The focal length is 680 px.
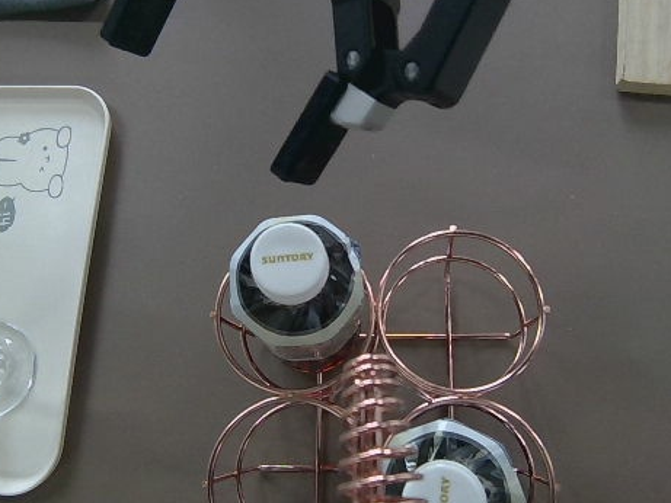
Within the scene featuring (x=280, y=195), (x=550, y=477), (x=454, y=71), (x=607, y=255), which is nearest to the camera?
(x=454, y=71)

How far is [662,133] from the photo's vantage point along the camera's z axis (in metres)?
0.480

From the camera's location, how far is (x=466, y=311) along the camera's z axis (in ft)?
1.526

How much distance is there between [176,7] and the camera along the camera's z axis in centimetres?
55.0

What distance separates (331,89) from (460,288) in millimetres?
299

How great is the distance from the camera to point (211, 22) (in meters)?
0.544

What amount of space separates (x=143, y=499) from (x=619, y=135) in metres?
0.417

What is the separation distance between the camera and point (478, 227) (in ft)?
1.571

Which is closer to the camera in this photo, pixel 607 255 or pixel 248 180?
pixel 607 255

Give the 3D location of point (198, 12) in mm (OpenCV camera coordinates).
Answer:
(-110, -193, 548)

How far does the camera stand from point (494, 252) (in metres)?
0.473

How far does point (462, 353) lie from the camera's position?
1.504 feet

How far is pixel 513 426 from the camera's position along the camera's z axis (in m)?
0.440

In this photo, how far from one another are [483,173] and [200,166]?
211 millimetres

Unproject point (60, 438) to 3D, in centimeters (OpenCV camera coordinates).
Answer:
(-19.1, 13.0, 46.6)

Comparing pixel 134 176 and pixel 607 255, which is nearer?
pixel 607 255

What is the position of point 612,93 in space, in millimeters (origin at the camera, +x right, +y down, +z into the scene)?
(199, -114, 492)

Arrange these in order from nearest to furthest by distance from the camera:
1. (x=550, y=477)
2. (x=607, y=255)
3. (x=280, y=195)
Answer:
(x=550, y=477)
(x=607, y=255)
(x=280, y=195)

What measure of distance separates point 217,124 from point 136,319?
16.0 centimetres

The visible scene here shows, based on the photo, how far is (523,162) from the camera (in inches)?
19.16

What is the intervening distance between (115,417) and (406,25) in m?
0.362

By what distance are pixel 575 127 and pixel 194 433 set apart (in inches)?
13.61

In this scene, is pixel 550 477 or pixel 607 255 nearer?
pixel 550 477
